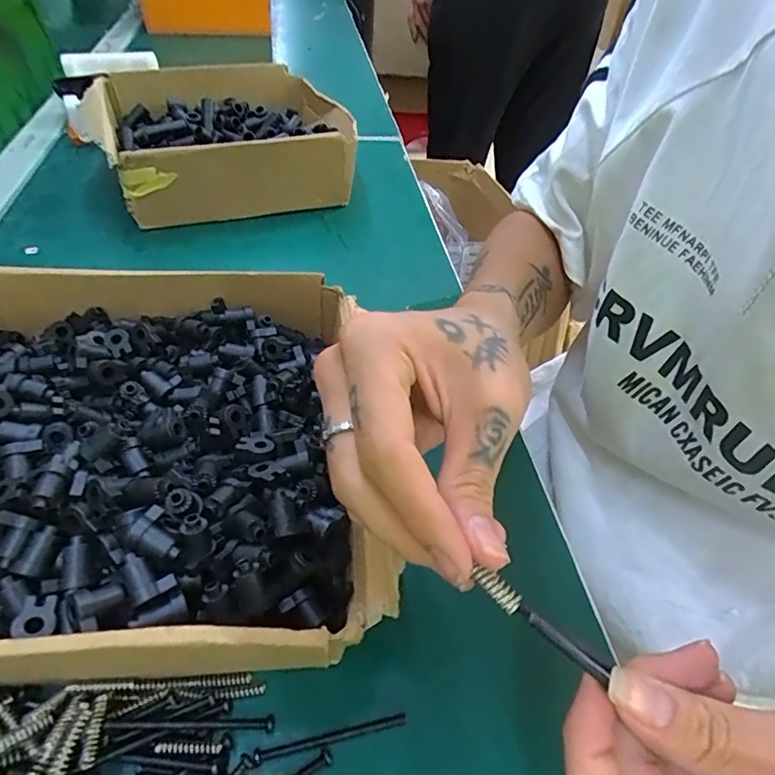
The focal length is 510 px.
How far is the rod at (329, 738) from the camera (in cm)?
20.7
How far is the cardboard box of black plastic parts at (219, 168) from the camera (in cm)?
52.3
